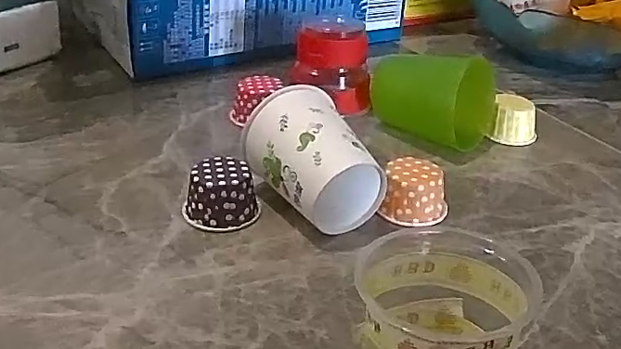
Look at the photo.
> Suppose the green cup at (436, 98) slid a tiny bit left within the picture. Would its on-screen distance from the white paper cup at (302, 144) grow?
No
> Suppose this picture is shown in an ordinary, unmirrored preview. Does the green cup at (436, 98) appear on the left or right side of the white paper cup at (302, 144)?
Right
